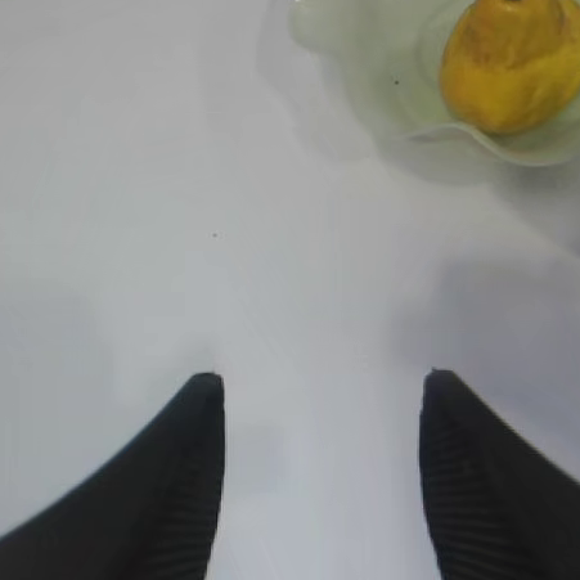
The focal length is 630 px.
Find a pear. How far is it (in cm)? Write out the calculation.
Location: (518, 52)
Edges: (460, 16), (574, 97)
Span in pixels = √((574 - 460)² + (97 - 16)²) = 140 px
True span ≈ 6.7 cm
Depth = focal length · true span / span in pixels = 630 · 6.7 / 140 = 30.1 cm
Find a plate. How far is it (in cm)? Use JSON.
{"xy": [349, 41], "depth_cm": 34.4}
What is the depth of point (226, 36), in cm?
39.8
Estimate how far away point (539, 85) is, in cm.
29.3
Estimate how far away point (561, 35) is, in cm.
28.2
